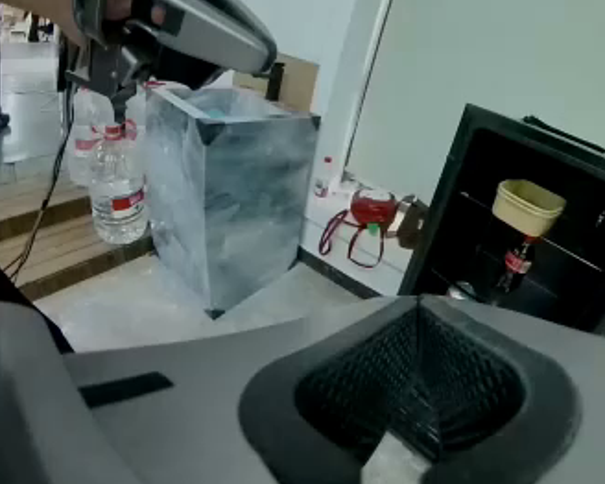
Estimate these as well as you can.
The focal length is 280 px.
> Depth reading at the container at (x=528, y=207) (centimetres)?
35.7
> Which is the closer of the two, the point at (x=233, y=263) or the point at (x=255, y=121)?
point at (x=255, y=121)
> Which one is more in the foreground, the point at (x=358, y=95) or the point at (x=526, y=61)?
point at (x=526, y=61)
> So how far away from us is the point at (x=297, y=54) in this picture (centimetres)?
111.2
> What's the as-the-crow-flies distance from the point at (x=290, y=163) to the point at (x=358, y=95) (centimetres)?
48.4
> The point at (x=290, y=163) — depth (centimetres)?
117.3
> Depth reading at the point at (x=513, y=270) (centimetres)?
51.8
